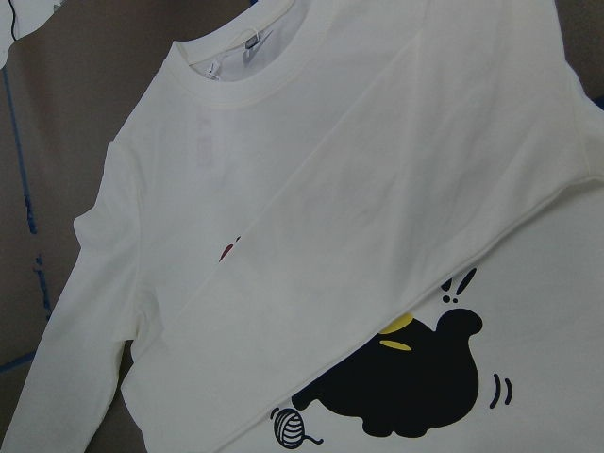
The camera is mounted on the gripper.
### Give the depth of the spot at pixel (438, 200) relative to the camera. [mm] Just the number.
306

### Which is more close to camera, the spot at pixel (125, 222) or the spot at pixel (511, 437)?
spot at pixel (511, 437)

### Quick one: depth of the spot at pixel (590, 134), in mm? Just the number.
265

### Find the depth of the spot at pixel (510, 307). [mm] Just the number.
282

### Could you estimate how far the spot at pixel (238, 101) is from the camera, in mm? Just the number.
405

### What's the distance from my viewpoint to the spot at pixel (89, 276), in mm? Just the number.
498

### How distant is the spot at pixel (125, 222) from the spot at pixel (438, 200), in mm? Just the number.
331

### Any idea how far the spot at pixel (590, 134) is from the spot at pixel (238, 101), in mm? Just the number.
280

